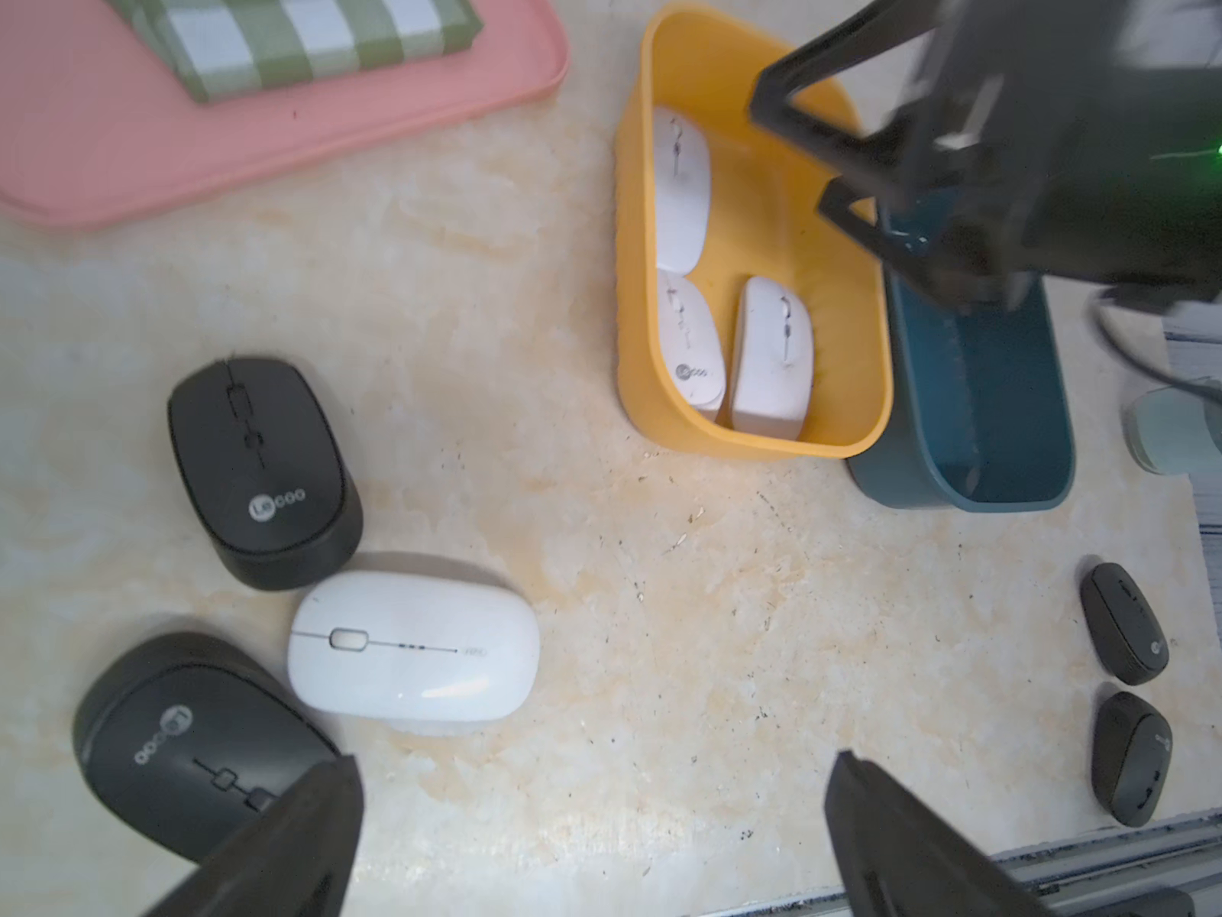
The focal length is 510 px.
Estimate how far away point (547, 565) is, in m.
0.270
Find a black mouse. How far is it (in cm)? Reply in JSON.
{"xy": [269, 482], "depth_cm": 20.7}
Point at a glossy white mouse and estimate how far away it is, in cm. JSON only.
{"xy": [773, 345], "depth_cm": 31.3}
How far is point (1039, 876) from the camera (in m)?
0.369
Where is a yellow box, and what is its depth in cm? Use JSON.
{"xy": [702, 55], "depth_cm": 30.7}
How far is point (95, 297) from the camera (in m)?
0.215
